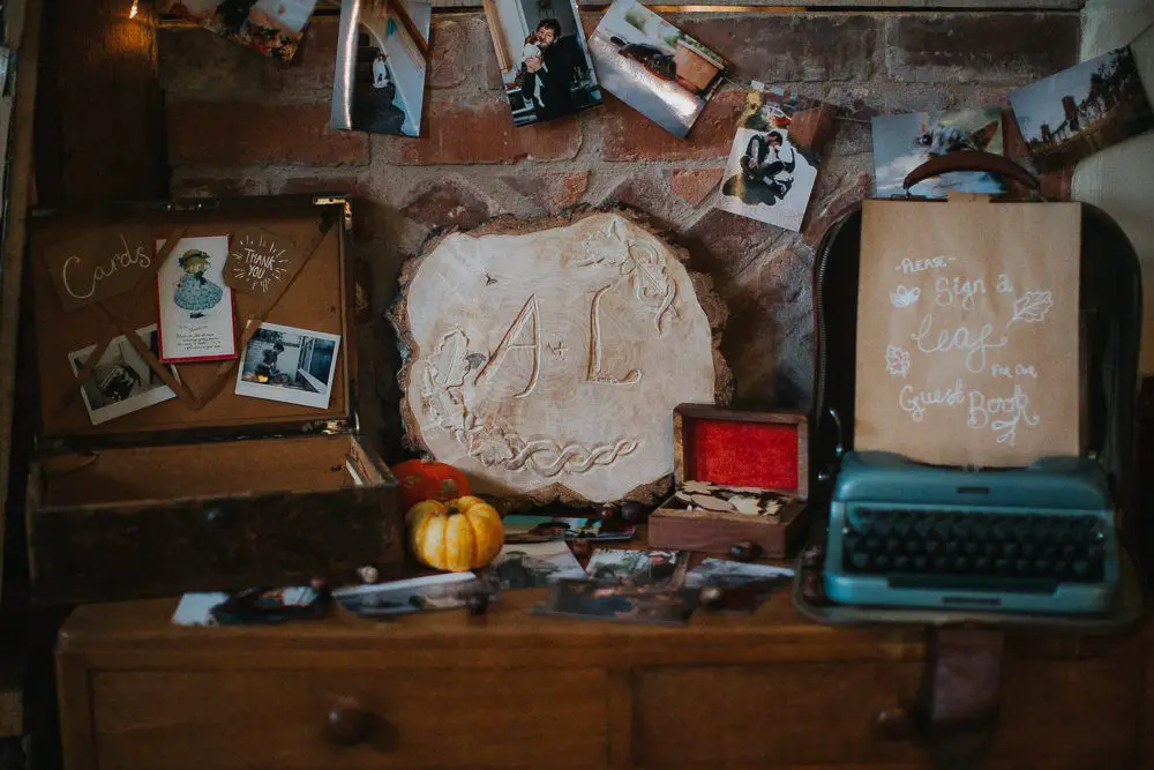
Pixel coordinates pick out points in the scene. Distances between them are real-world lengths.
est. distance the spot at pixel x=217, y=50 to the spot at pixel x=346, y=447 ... 0.50 m
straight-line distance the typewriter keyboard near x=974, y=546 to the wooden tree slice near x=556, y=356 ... 0.55 m
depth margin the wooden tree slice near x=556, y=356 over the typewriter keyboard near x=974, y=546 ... 0.30 m
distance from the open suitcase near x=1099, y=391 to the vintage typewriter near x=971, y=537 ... 0.27 m
